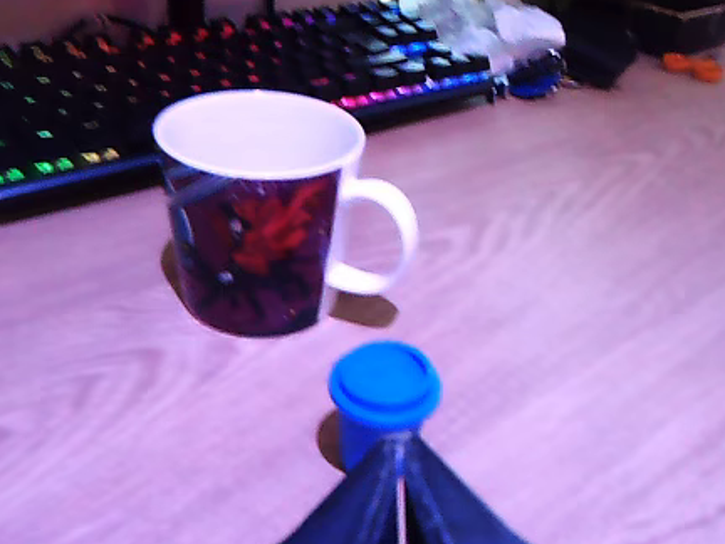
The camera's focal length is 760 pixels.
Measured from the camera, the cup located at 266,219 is 11.1 in away.
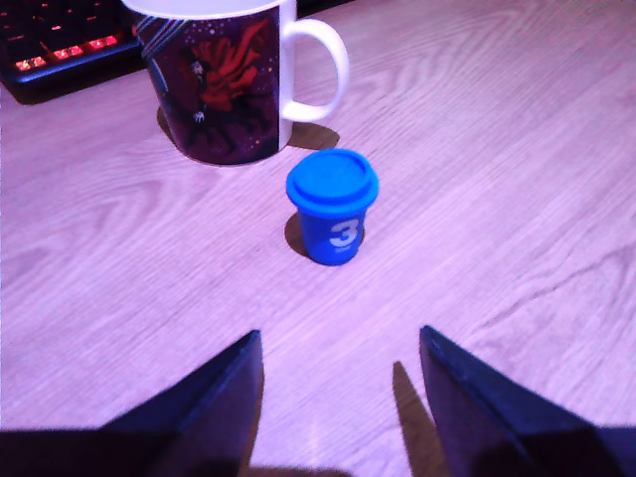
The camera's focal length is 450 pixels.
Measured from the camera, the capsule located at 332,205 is 6.6 in away.
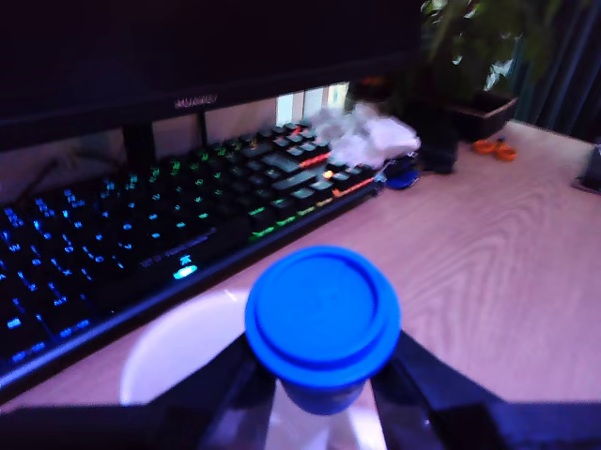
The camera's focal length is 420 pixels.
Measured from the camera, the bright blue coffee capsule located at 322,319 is 3.7 in away.
